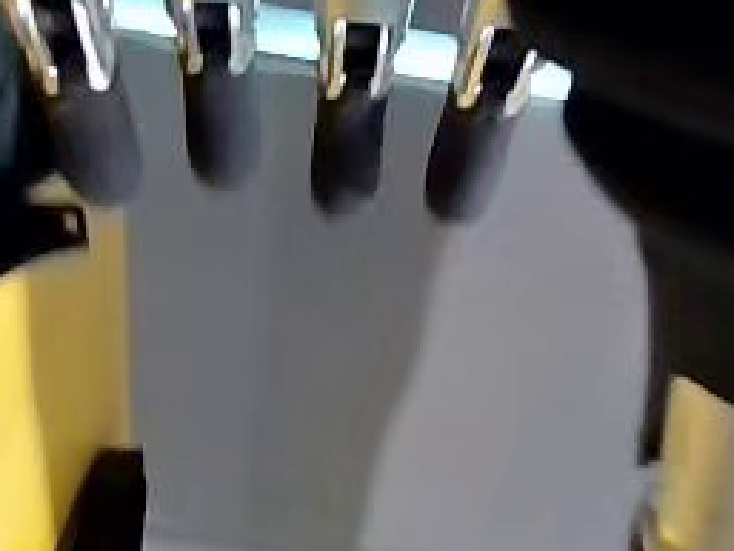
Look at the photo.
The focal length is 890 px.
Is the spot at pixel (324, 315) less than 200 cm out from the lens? Yes.
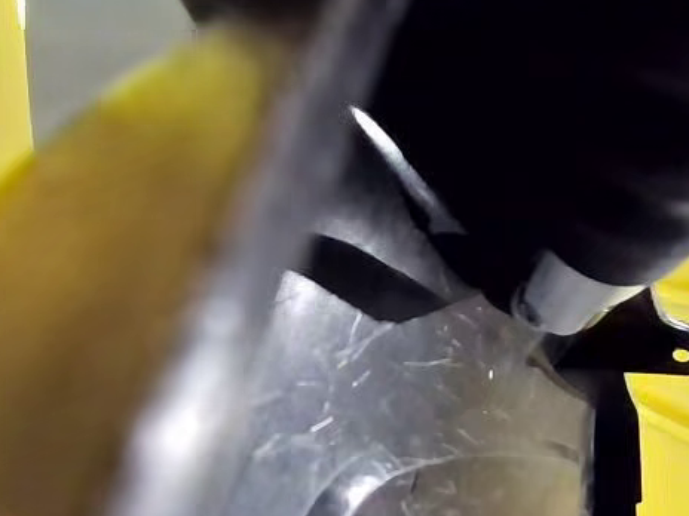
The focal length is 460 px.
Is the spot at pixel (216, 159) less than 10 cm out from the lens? Yes.
